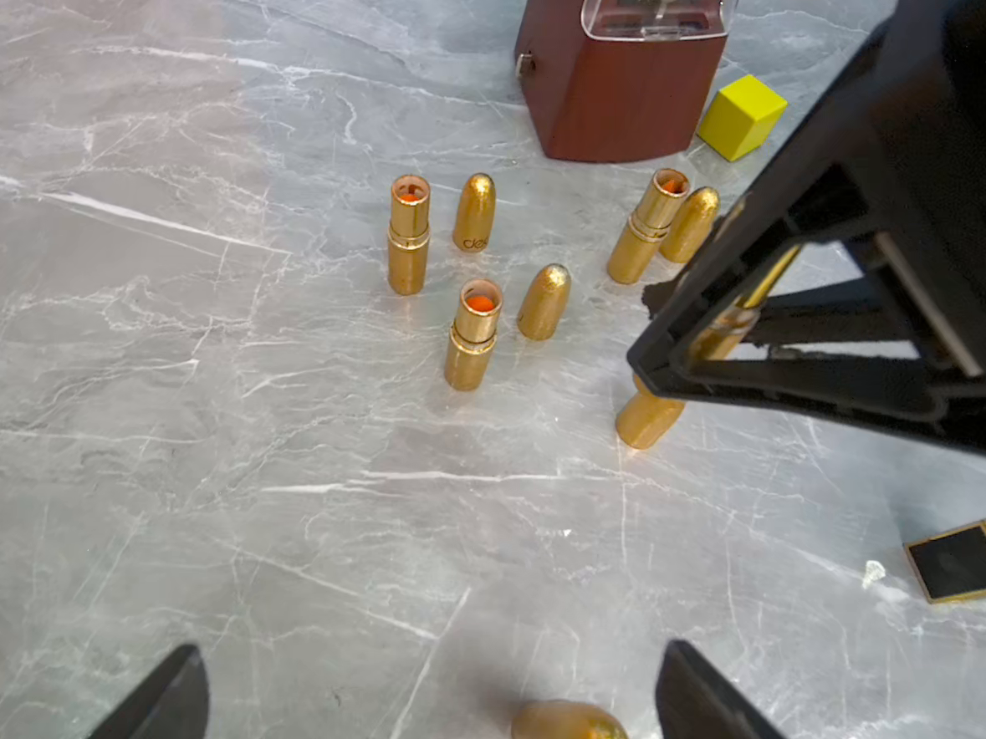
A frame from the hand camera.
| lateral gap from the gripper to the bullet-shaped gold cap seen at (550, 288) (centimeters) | right by 5.0 |
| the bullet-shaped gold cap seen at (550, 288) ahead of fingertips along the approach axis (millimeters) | 169 |
